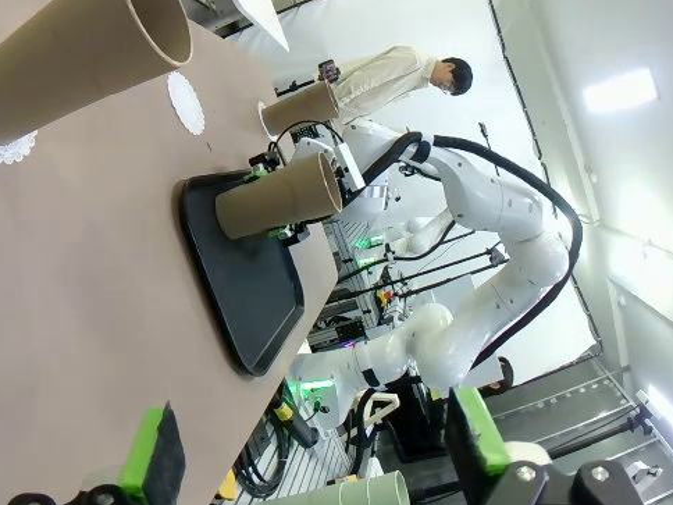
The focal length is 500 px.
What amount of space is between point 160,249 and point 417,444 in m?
3.061

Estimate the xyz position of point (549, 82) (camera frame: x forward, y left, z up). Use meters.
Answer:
(4.204, -1.989, 1.547)

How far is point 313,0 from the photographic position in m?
4.164

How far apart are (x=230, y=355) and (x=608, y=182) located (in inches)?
148.48

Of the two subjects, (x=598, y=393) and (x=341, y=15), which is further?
(x=341, y=15)

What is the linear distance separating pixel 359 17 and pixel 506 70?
4.563 feet

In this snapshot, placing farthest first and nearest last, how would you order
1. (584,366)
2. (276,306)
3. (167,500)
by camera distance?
(584,366)
(276,306)
(167,500)

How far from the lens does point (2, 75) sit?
0.256 meters

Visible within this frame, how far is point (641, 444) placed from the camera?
2867 mm

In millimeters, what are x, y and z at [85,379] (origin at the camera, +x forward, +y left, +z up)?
(333, 184, -95)

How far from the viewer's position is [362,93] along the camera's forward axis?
2728 millimetres

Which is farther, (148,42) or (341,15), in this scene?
(341,15)

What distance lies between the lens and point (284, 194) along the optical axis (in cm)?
65.3

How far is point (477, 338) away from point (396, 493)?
395 mm

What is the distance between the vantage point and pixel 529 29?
13.710 feet

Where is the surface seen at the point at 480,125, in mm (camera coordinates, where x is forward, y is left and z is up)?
(3768, -1137, 984)

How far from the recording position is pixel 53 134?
0.368 meters

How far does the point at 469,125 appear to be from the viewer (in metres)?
4.154

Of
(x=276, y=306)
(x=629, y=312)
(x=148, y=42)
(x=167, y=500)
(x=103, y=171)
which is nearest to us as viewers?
(x=167, y=500)

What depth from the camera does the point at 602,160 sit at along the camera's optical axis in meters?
3.527

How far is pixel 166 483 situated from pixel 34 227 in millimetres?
290

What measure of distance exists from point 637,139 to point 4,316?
3481 mm
